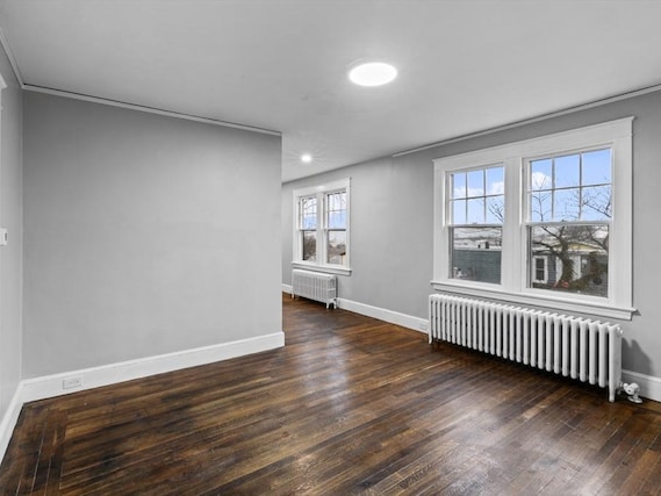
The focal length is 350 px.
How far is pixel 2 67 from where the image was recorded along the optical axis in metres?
2.21

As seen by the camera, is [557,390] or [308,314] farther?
[308,314]

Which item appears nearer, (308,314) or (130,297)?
(130,297)

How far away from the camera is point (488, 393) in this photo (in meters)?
3.08

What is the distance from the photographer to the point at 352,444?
2.31 meters

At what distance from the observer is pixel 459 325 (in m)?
4.16

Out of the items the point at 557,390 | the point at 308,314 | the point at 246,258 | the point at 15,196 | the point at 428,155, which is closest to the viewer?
the point at 15,196

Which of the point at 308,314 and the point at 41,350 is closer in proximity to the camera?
the point at 41,350

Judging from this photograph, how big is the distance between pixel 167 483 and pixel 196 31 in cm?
261

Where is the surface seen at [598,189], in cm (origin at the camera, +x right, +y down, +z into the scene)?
(252, -55, 336)

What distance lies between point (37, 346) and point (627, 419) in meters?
4.67

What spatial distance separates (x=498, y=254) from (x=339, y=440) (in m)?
2.92

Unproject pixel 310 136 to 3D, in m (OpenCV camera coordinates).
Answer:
(-0.24, -1.37, 4.35)

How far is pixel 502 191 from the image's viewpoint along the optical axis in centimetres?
412

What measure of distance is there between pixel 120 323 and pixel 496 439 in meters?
3.23

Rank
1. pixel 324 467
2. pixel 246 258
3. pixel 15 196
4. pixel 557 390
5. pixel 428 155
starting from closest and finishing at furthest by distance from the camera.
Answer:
pixel 324 467, pixel 15 196, pixel 557 390, pixel 246 258, pixel 428 155

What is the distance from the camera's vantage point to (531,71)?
2.64m

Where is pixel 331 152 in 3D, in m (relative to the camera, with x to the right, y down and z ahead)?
(0.01, -1.40, 5.20)

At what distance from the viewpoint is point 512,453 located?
2.23m

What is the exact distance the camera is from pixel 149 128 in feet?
11.1

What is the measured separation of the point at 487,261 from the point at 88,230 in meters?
4.23

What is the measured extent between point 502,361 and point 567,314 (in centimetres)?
82

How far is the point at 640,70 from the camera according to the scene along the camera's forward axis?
104 inches
